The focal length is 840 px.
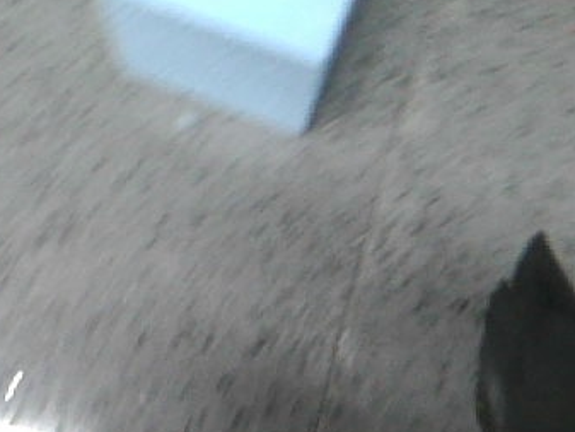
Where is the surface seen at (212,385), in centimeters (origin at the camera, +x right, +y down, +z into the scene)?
(-2.1, 4.6, 23.4)

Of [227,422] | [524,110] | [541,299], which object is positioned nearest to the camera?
[541,299]

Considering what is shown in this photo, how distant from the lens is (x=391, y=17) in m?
0.26

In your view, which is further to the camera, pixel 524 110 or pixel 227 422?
pixel 524 110

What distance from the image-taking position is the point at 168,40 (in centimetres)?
21.0

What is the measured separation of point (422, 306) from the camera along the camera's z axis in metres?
0.24

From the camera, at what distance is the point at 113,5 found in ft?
0.66

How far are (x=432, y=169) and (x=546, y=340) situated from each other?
0.498 feet

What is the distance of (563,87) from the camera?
0.856 feet

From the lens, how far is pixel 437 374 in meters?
0.24

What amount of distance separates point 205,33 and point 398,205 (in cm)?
8.3

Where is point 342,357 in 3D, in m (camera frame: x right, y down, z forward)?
(0.014, 0.038, 0.239)

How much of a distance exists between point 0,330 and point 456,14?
165 millimetres

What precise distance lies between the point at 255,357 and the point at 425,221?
2.46 inches

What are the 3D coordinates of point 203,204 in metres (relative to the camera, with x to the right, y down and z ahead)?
(-0.024, -0.003, 0.244)

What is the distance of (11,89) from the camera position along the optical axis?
246mm

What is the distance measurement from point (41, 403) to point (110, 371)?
20mm

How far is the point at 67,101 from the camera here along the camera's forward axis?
24.7cm

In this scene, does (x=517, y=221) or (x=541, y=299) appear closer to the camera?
(x=541, y=299)

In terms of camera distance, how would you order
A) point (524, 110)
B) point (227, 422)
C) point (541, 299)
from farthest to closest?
point (524, 110)
point (227, 422)
point (541, 299)

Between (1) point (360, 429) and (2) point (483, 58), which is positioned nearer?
(1) point (360, 429)

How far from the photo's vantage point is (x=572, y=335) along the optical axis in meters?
0.10

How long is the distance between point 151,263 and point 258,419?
51 mm
